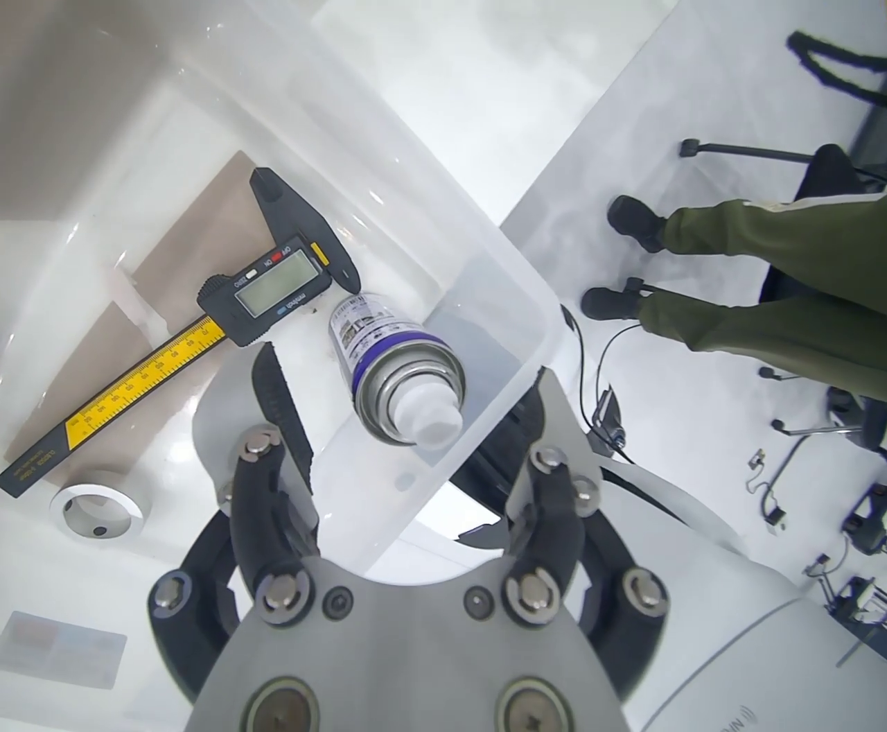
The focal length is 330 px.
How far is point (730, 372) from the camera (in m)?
1.508
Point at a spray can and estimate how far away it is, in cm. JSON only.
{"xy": [405, 377], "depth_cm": 11.0}
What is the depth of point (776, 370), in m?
1.641
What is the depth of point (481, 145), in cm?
18.7
